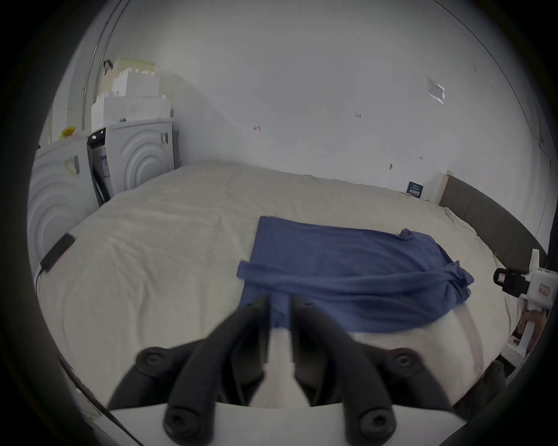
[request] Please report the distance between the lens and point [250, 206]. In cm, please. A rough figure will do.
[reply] 51 cm
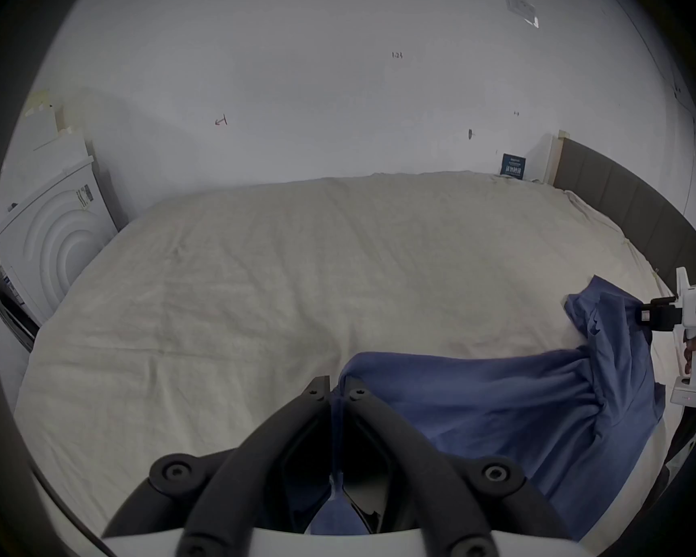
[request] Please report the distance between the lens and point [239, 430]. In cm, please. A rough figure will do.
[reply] 18 cm
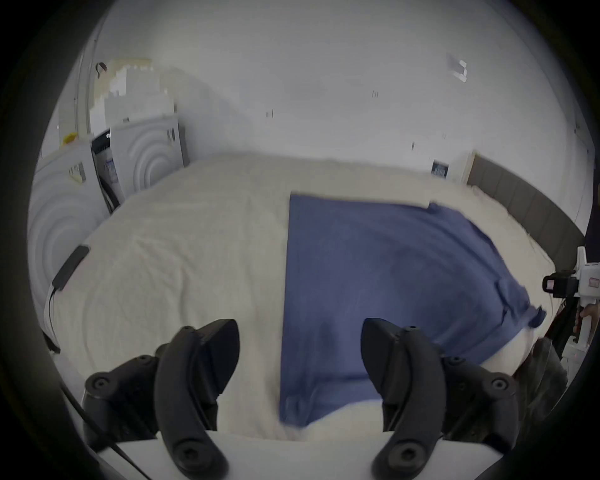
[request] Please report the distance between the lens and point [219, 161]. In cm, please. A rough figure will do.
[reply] 85 cm
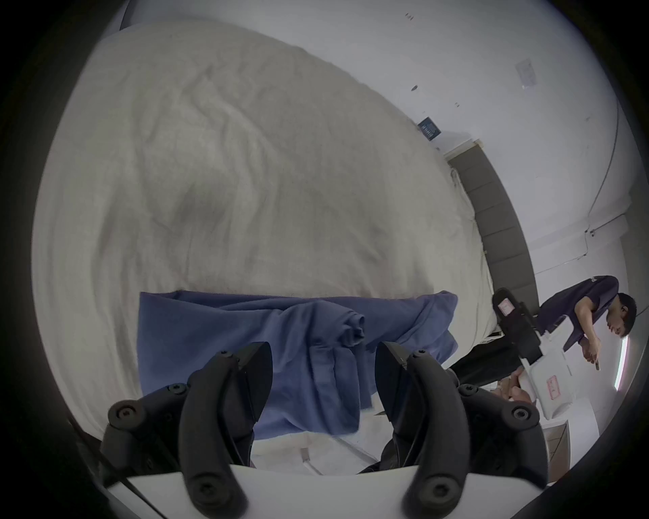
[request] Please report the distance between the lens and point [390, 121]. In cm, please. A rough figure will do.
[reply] 57 cm
